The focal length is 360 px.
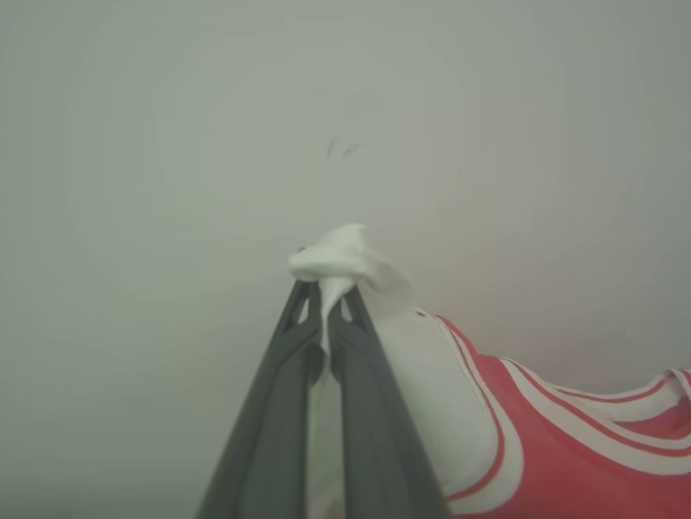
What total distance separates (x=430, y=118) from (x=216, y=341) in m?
0.24

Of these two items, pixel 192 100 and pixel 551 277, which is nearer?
pixel 192 100

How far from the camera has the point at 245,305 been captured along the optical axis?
29.0 centimetres

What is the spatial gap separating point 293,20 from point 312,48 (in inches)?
0.78

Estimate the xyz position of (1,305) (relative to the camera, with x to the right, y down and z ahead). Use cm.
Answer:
(-27.1, 3.7, 27.0)

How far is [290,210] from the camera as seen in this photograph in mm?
266

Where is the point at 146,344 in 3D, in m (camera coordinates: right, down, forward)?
(-0.164, 0.070, 0.294)

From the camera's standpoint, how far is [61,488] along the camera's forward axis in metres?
0.35

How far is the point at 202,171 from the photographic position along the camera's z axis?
0.25 m

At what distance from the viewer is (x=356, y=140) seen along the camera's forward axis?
0.828ft

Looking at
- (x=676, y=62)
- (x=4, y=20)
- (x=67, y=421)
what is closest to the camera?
(x=4, y=20)

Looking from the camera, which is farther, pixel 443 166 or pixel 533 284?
pixel 533 284

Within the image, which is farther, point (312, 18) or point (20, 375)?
point (20, 375)

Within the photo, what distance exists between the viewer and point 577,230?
0.971 ft

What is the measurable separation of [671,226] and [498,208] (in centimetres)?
16.5

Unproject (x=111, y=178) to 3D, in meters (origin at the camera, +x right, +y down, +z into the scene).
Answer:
(-0.163, -0.057, 0.244)

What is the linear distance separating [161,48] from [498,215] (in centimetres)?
26.4

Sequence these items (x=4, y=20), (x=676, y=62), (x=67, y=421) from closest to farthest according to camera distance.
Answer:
1. (x=4, y=20)
2. (x=676, y=62)
3. (x=67, y=421)

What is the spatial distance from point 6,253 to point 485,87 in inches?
14.54

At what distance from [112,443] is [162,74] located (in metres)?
0.32

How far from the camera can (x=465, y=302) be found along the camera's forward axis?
0.31m

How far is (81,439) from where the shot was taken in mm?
324

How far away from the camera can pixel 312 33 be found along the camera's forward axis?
8.86 inches
